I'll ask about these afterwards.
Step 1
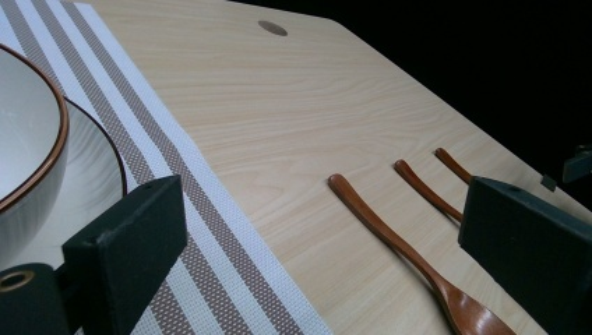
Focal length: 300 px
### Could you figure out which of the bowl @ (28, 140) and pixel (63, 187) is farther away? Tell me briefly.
Looks like pixel (63, 187).

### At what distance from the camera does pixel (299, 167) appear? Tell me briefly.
Roughly 254 mm from the viewpoint.

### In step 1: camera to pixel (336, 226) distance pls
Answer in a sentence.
That's 222 mm.

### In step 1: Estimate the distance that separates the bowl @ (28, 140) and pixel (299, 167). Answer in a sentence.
The distance is about 174 mm.

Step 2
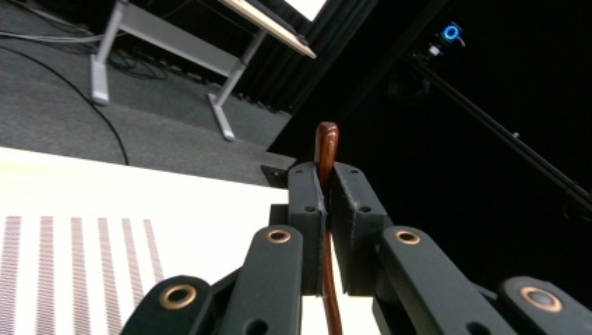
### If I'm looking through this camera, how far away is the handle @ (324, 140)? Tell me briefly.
106 mm, roughly.

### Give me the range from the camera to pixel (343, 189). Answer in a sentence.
The camera is 88 mm from pixel (343, 189).

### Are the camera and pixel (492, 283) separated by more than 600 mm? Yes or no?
Yes.

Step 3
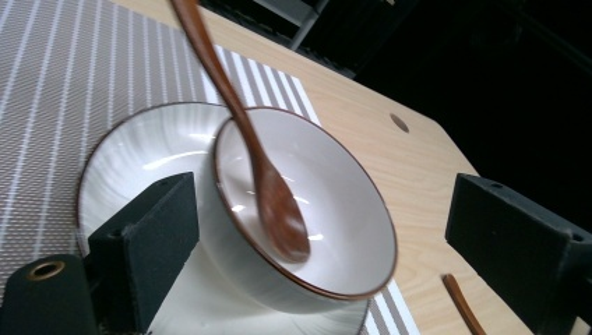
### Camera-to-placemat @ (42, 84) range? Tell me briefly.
190 mm from the camera.

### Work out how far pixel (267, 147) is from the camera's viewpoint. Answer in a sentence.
I'd say 188 mm.

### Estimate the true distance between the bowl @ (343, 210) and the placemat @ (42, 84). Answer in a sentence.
That's roughly 209 mm.

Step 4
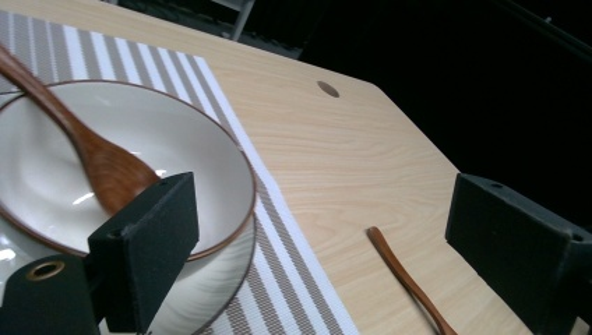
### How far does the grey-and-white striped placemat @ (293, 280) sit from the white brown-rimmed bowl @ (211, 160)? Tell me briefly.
Straight line: 113 mm.

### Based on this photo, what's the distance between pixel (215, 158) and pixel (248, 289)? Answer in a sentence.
They're about 93 mm apart.

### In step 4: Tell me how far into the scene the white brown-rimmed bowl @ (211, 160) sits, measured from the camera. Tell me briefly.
Depth: 195 mm.

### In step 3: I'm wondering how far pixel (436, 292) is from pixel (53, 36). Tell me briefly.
Looks like 393 mm.

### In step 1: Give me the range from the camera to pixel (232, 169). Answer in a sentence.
That's 223 mm.

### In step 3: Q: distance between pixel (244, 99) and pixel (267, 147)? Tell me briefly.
Around 143 mm, point to point.

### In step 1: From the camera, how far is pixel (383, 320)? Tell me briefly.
Around 182 mm.

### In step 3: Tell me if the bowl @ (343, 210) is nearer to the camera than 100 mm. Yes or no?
No.

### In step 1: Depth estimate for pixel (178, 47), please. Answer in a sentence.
It's roughly 318 mm from the lens.

